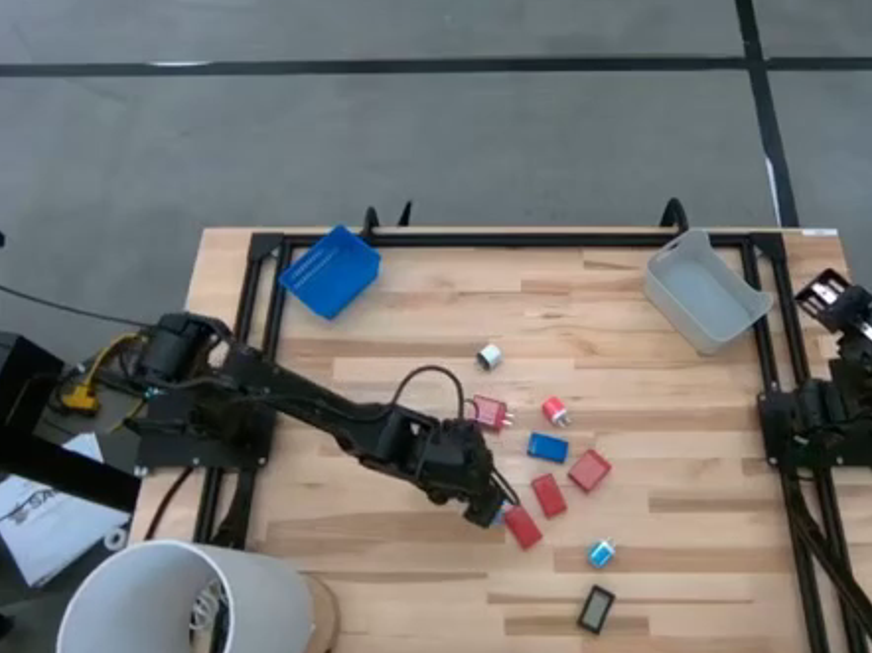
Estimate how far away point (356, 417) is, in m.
0.727
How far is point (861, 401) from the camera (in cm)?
82.5
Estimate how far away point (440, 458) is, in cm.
75.3
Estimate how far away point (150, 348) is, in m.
0.667
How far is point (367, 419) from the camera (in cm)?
73.3
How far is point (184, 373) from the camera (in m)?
0.675
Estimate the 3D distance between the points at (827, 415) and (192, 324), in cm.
83.8
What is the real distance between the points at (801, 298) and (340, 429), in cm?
55.7
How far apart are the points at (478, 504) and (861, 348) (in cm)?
50.0
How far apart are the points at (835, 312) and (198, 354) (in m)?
0.704
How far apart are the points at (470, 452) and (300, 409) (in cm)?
20.2
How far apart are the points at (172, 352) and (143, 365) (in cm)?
3.1
